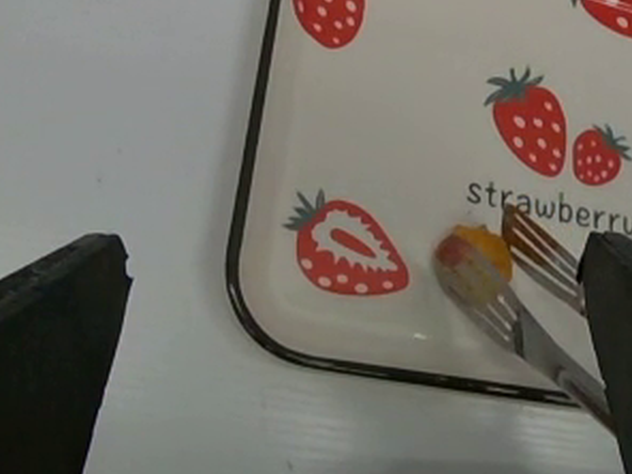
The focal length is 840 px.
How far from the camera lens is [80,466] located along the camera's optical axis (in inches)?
5.38

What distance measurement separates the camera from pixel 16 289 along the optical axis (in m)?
0.12

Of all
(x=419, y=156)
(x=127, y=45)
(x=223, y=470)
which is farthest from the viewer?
(x=419, y=156)

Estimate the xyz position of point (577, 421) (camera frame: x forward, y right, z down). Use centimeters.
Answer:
(43.2, 13.6, 9.5)

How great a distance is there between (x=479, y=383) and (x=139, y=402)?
15.8 cm

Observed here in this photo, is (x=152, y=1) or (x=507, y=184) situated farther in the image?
(x=507, y=184)

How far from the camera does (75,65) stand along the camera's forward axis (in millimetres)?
399

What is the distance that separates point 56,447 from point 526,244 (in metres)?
0.35

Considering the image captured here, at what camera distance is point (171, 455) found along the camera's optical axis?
37.6 cm

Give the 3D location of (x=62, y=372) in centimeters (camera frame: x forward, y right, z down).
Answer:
(12.7, -3.7, 1.9)

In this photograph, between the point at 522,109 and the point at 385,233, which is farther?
the point at 522,109

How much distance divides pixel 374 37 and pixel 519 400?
0.20 m

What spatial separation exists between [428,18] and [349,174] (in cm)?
10.5

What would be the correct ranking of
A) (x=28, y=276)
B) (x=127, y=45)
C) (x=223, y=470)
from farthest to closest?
1. (x=127, y=45)
2. (x=223, y=470)
3. (x=28, y=276)

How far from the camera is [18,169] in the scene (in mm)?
383

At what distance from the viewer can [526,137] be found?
45.6 cm

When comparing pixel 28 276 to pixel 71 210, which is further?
pixel 71 210

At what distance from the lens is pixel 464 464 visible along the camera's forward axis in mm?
411

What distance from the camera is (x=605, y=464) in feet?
1.41

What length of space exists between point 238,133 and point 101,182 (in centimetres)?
6.9

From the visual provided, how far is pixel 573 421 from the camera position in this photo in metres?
0.43

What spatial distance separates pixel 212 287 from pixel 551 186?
0.19m

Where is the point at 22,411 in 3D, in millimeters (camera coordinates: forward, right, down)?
(114, -38, 22)
